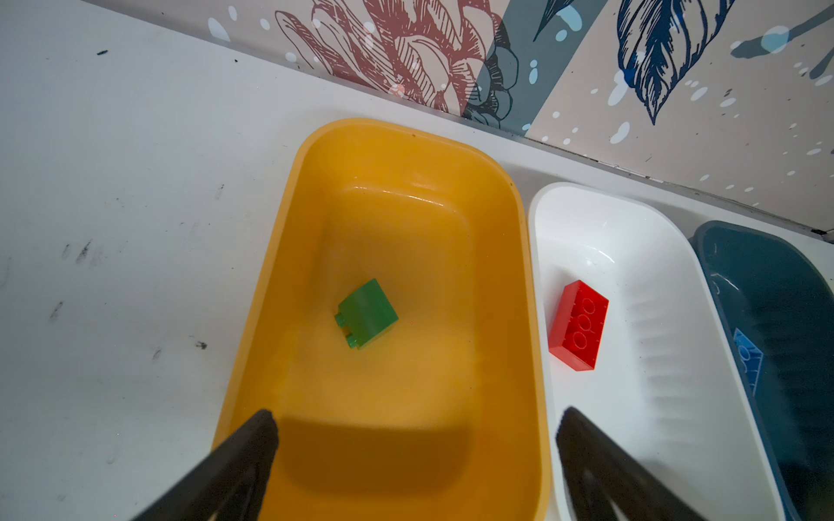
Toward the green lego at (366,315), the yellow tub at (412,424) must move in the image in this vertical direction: up.
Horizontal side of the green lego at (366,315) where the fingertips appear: right
